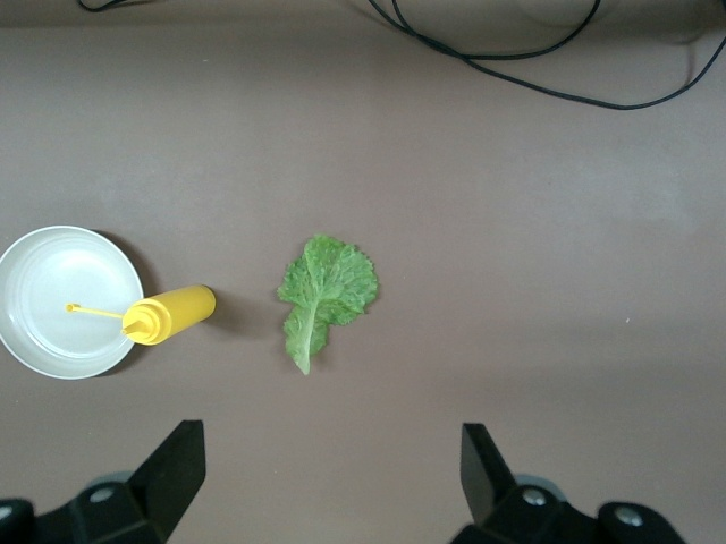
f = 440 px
### In the camera image, is it false that the lettuce leaf isn't on the yellow bottle at (154,317)'s left?
No

### If the yellow bottle at (154,317) drifted to the left in the image and the lettuce leaf didn't move, would the two get closer horizontally?
No

